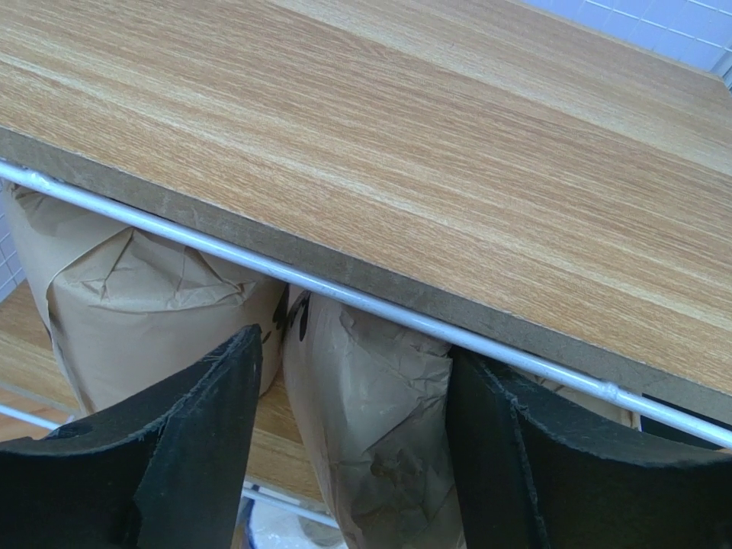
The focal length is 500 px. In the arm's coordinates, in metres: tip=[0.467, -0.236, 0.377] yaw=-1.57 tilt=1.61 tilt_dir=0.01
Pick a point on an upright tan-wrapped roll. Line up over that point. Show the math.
Upright tan-wrapped roll: at (374, 458)
Spot straight below the gripper: (350, 342)
Gap right in the picture ≈ 0.003 m
Gap up in the picture ≈ -0.041 m
Picture right, in the arm's axes = (cos(yaw), sin(yaw)) = (cos(-1.57), sin(-1.57)) = (0.001, -1.000)
Picture up, in the arm's axes = (-sin(yaw), cos(yaw)) = (1.000, 0.001)
Move = gap right × picture right + gap up × picture up = 0.003 × (0.001, -1.000) + (-0.041) × (1.000, 0.001) = (-0.041, -0.003) m
New position = tip + move = (0.467, -0.236) + (-0.041, -0.003) = (0.426, -0.239) m
Distance to move = √((-0.041)² + (-0.003)²) = 0.041 m
Lined up to begin with (within 0.02 m)? 0.041 ≥ 0.02, so no
